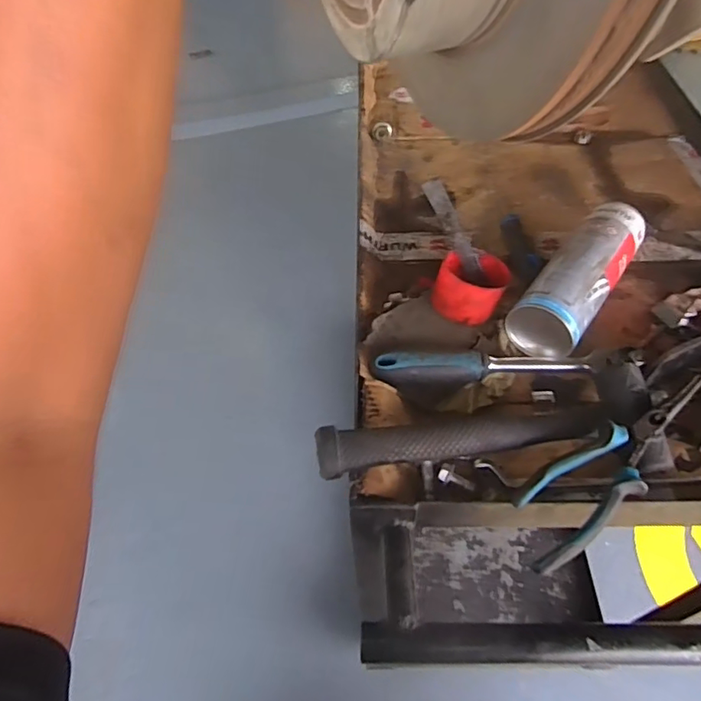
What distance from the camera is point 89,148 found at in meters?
0.17

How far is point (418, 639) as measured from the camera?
36.3 centimetres

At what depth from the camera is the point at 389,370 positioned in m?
0.48

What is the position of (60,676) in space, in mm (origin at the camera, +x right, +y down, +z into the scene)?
(-109, 123, 201)

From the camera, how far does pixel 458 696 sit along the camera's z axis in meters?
1.02

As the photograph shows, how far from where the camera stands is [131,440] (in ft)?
4.56

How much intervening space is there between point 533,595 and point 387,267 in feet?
2.79

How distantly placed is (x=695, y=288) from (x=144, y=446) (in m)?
1.28

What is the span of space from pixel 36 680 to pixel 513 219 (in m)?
0.59

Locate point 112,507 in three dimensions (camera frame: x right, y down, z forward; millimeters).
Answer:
(-545, 358, 1218)

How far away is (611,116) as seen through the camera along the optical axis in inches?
30.71

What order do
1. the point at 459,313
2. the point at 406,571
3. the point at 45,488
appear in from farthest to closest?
the point at 459,313 > the point at 406,571 > the point at 45,488

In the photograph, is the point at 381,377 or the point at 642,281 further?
the point at 642,281

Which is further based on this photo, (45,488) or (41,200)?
(45,488)

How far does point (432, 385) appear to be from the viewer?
1.551 feet

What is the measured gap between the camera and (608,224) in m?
0.54

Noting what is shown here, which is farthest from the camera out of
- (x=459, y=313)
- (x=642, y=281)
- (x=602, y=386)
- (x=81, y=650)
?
(x=81, y=650)

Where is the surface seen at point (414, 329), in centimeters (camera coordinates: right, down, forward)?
(6.1, -2.0, 50.9)

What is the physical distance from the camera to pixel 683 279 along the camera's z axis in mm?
575

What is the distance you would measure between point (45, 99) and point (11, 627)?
174mm

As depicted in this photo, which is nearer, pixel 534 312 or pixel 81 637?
pixel 534 312

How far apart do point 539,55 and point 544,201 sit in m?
0.44

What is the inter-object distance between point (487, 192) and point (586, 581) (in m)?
0.85
